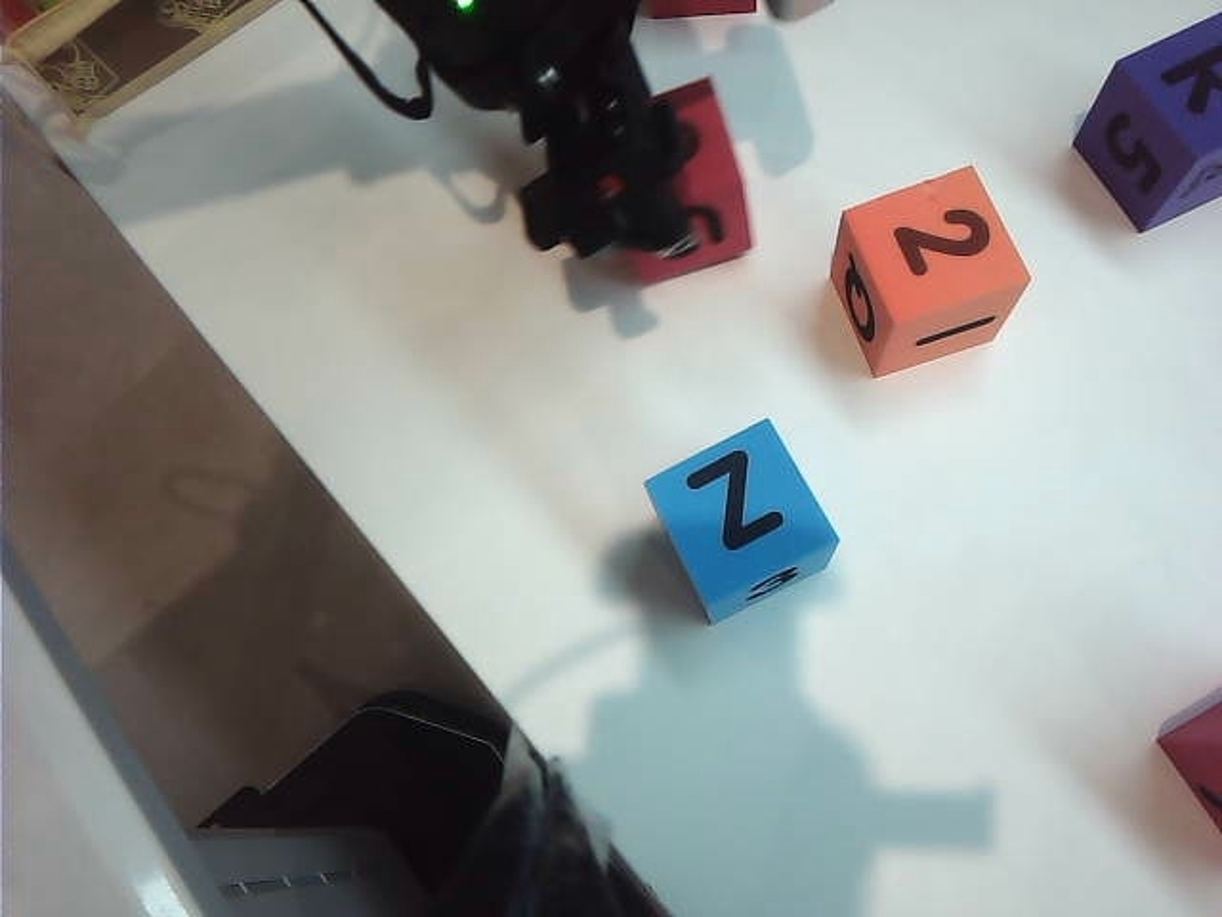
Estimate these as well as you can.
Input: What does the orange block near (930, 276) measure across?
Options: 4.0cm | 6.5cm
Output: 6.5cm
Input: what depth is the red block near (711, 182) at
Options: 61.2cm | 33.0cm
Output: 33.0cm
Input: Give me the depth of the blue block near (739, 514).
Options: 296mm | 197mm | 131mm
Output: 296mm
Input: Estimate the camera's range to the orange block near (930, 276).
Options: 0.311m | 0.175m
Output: 0.311m
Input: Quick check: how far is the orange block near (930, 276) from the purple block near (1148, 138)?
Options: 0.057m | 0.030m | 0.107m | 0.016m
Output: 0.107m
